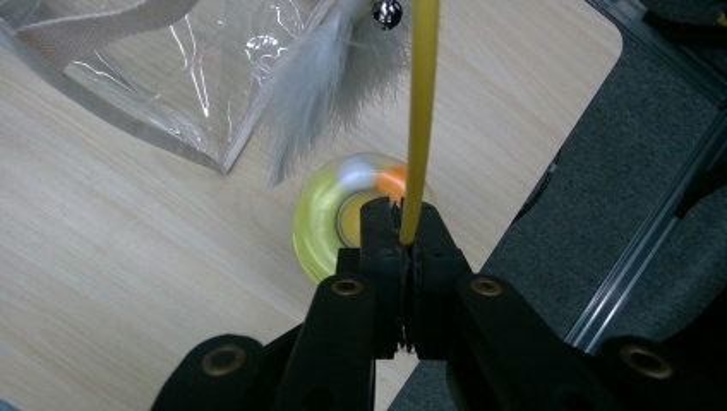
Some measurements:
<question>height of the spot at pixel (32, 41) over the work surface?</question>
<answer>Roughly 16.2 cm.</answer>
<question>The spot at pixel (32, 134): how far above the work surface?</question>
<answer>Roughly 0.0 cm.</answer>
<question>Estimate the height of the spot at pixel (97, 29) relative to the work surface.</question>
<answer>Roughly 15.8 cm.</answer>
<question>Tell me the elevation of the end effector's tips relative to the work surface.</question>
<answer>Roughly 22.8 cm.</answer>
